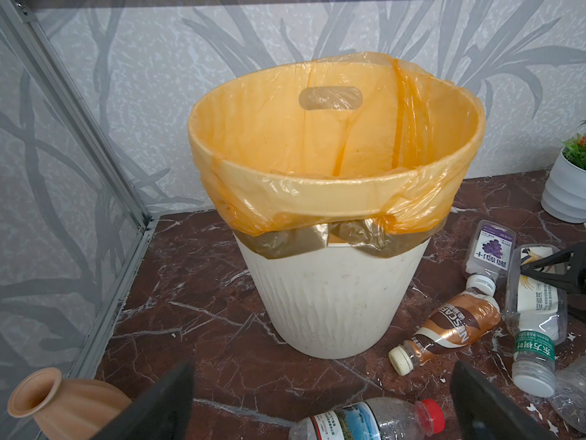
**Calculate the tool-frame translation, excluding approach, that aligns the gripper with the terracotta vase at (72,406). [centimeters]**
I'd say 24.2 centimetres to the left and 17.1 centimetres down.

